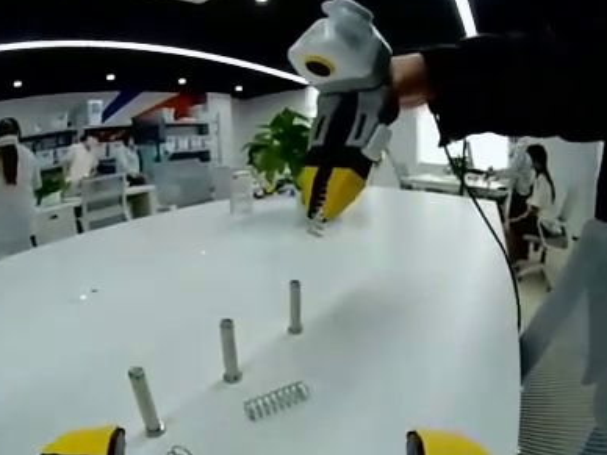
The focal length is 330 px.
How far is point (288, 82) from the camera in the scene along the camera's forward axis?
246.98 inches

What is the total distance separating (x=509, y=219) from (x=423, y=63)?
316.1 cm

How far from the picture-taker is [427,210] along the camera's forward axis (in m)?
1.23

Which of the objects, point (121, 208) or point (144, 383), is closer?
point (144, 383)

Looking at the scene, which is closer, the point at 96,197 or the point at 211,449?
the point at 211,449

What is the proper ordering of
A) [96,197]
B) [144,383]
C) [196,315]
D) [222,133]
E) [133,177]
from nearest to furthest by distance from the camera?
1. [144,383]
2. [196,315]
3. [96,197]
4. [133,177]
5. [222,133]

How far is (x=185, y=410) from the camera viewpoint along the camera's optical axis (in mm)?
220

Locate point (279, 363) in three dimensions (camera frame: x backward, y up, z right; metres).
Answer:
(-0.292, -0.127, -0.022)

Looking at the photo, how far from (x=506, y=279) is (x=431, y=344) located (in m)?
0.30

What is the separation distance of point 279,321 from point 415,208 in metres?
1.00

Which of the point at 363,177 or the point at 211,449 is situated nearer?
the point at 211,449

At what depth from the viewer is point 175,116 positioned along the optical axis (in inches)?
237.43

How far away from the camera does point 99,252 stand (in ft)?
2.31

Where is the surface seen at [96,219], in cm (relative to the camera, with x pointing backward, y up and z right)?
(-262.6, 13.6, -188.2)

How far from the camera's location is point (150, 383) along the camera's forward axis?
251mm

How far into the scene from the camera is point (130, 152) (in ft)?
13.58

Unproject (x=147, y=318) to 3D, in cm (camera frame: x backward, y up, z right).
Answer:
(-37.7, -11.1, -19.8)

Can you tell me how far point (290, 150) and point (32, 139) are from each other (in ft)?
17.09

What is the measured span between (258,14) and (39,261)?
14.177ft

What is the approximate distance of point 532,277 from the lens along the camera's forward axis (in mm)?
2688

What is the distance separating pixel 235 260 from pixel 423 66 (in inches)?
18.15

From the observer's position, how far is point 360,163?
0.28 m

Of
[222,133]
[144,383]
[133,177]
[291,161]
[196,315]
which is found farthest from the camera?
[222,133]
